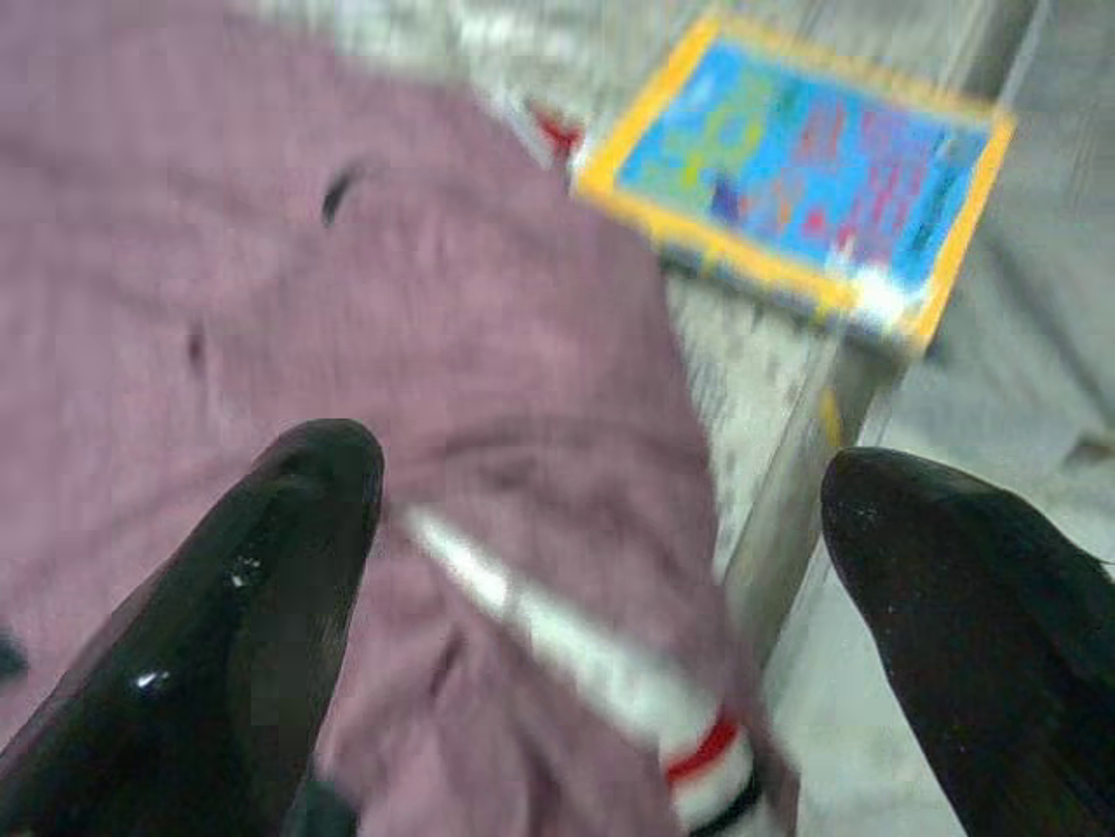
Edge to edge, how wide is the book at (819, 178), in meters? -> 0.168 meters wide.
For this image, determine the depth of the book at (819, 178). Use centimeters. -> I'd estimate 32.6 centimeters.
